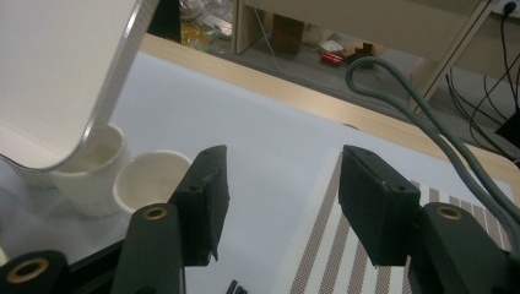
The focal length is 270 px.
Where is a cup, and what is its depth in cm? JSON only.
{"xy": [84, 179], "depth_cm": 20.4}
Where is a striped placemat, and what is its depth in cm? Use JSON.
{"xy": [328, 266], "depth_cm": 24.1}
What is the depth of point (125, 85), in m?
0.392
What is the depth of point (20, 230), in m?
0.233
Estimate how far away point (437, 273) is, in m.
0.061
